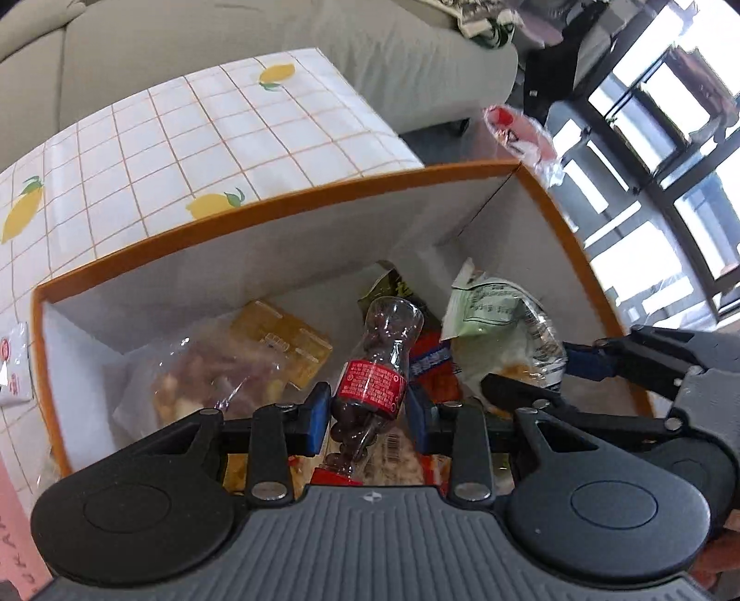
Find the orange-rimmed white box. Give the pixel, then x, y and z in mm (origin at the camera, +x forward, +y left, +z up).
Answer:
[259, 208], at (138, 48, 43)

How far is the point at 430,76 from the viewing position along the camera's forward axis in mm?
589

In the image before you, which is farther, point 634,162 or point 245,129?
point 634,162

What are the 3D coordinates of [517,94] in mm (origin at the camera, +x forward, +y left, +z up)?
(938, -495, 736)

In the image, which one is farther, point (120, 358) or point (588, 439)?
point (120, 358)

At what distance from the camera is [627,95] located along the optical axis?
1.19m

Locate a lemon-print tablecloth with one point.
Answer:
[185,134]

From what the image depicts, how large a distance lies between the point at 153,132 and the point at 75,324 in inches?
9.57

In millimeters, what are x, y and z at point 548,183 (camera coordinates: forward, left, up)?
(686, -406, 290)

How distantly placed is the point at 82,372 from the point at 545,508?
0.896 ft

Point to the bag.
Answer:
(499,314)

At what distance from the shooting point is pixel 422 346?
8.59 inches

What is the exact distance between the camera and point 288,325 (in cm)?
22.3

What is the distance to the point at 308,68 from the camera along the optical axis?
35.8 cm

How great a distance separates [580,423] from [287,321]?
0.596 feet

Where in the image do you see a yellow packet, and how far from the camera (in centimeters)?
(286,342), 21.5 centimeters

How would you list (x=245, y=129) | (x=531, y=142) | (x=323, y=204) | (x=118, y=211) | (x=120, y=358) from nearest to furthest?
(x=323, y=204), (x=120, y=358), (x=118, y=211), (x=245, y=129), (x=531, y=142)

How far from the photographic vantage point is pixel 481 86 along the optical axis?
2.267ft

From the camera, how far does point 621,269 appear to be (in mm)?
1522

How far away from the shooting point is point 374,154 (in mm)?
321

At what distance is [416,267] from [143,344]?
0.22 metres
